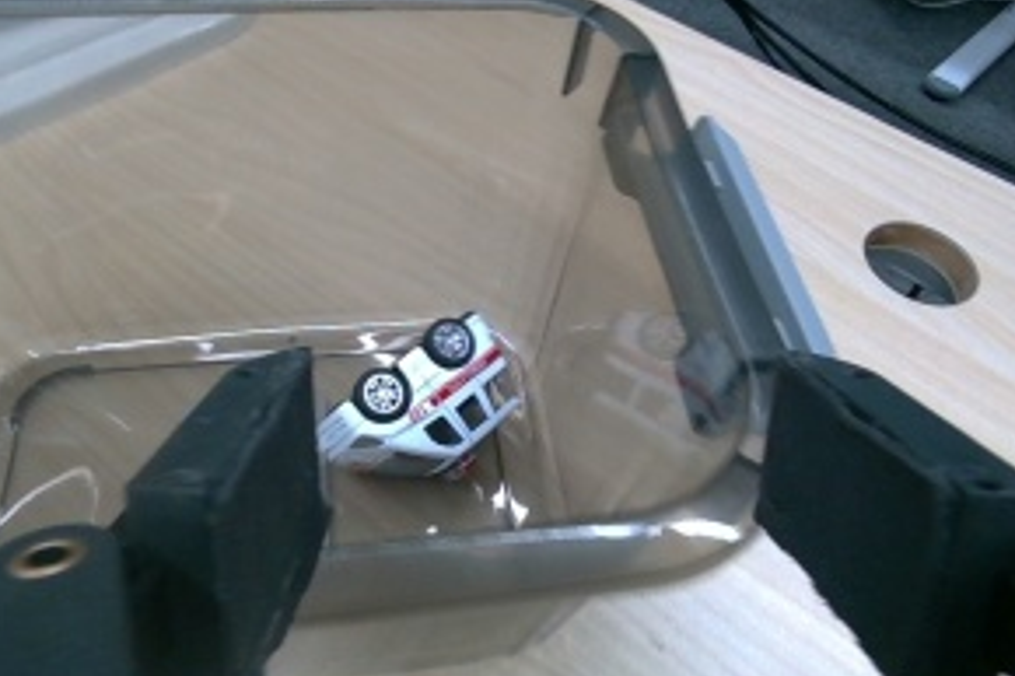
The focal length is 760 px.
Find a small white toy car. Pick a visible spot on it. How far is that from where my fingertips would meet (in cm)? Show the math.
Where the fingertips would meet: at (534, 394), depth ≈ 11.2 cm
Small white toy car: at (428, 408), depth ≈ 23.0 cm
Forward = object depth - fingertip depth = 23.0 - 11.2 = 11.8 cm
Right of the fingertips ≈ -2.3 cm
Down from the fingertips ≈ 1.1 cm
Total distance = sqrt(forward^2 + right^2 + down^2) = sqrt(11.8^2 + (-2.3)^2 + 1.1^2) = 12.1 cm
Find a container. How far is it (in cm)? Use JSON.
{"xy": [397, 155], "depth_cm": 24.2}
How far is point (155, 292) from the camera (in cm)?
28.3
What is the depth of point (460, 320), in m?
0.240
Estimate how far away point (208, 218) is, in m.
0.256
